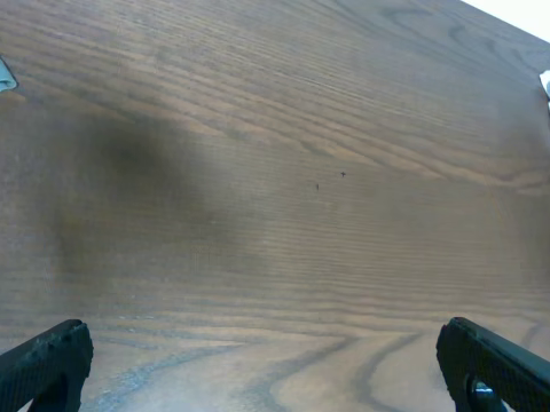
> Less than 90cm between the lens and the point at (296, 151)? (yes/no)
yes
> What's the camera depth reading for the point at (259, 118) in cm?
36.8
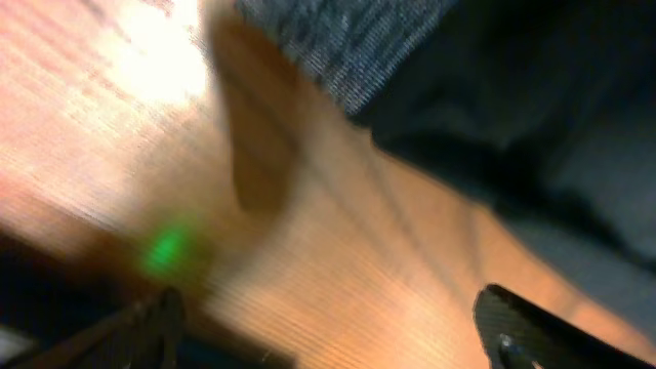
> Less than 5cm between the lens and the point at (290, 137)? (yes/no)
no
> What's the camera depth reading for the point at (199, 77) in cm?
9.5
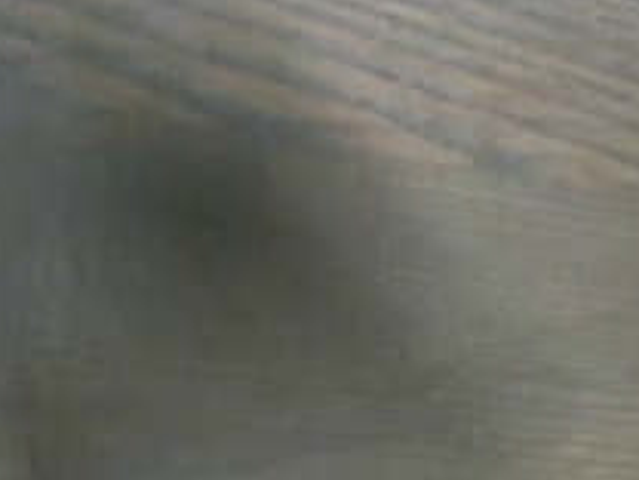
> Less than 59cm between the lens and the point at (105, 416)? (yes/no)
yes
> What's the camera depth reading for the point at (256, 41) in cm?
35.1
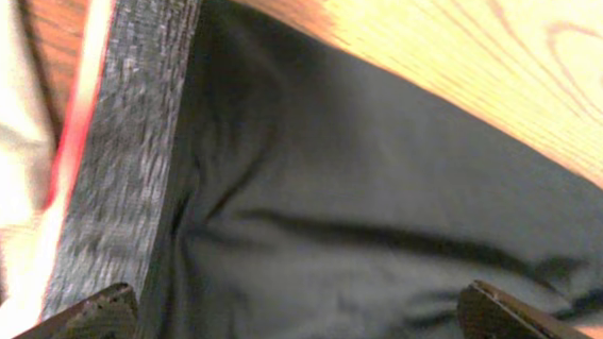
> Less than 10cm between the lens and the point at (409, 233)? (yes/no)
no
> What's the camera depth reading for the point at (257, 84) in cm?
20.0
